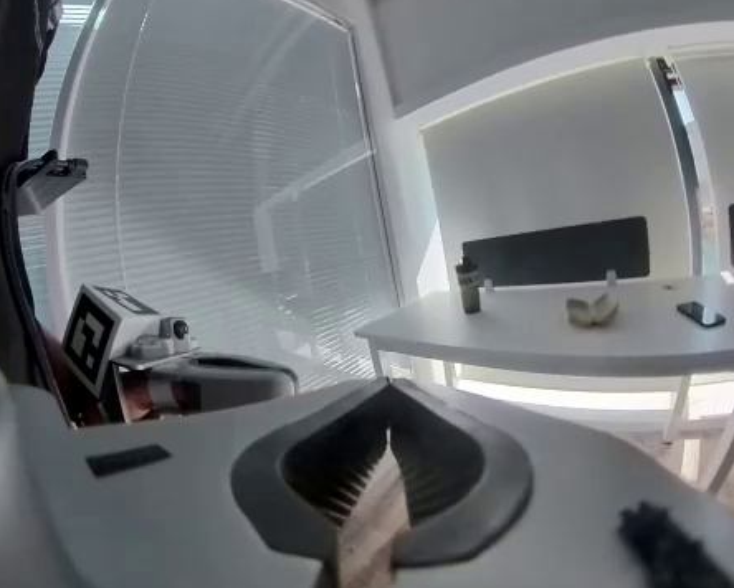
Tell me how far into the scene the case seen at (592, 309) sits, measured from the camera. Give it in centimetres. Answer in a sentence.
The case seen at (592, 309) sits 56.8 centimetres from the camera.
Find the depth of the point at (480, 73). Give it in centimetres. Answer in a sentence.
Along the camera's viewing axis, the point at (480, 73) is 82.6 centimetres out.
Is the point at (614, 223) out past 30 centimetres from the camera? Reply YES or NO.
YES
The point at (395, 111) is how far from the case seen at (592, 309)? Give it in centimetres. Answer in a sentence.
The vector from the case seen at (592, 309) to the point at (395, 111) has a length of 136.9 centimetres.
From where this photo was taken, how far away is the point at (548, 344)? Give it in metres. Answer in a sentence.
The estimated depth of the point at (548, 344) from the camera is 0.523 metres.
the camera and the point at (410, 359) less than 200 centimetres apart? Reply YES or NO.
YES
